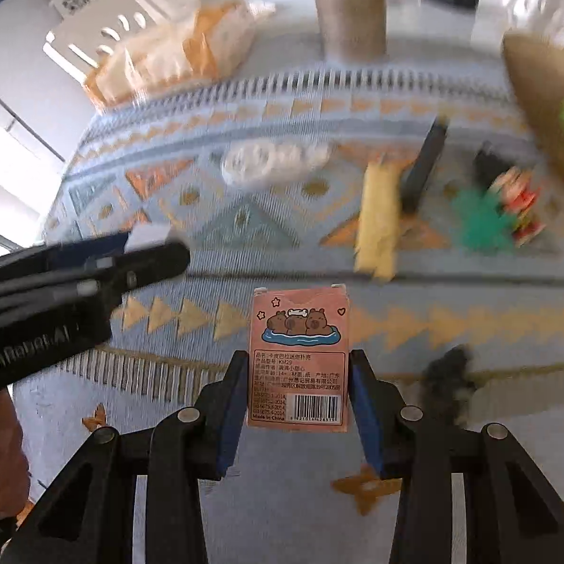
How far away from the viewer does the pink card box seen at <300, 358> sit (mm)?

110 mm

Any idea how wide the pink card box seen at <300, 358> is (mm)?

39 mm

